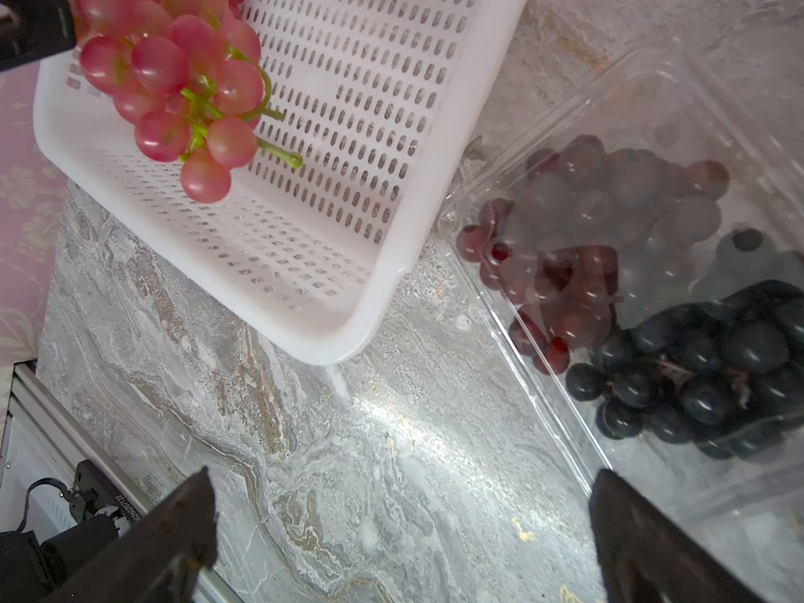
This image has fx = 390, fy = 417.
Distance from the end of the fingers to the white basket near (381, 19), please. Measure in cm.
29.1 cm.

With depth held fixed, what translation aligns the gripper with the container near (627, 202) in cm?
Right 9.7 cm; up 4.0 cm.

How much further along its pointing direction must the tool tip go to reach the level of the container near (627, 202) in cm?
9.9 cm.

